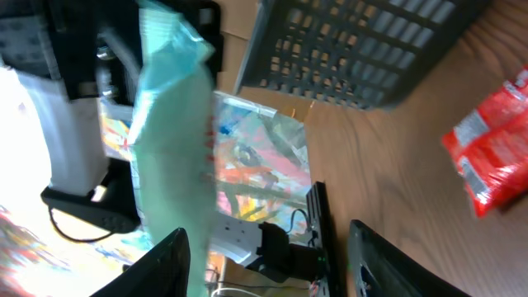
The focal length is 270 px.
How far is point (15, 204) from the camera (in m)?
1.484
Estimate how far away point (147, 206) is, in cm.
10.3
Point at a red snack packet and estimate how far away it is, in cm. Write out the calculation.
Pixel: (492, 163)
Opposite edges: (485, 134), (519, 193)
Apparent size = sqrt((519 - 485)^2 + (193 - 134)^2) = 68 px
Physical size: about 6.0 cm
Distance from the camera = focal length * physical size / apparent size = 270 * 6.0 / 68 = 23.8 cm
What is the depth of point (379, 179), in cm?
45.7
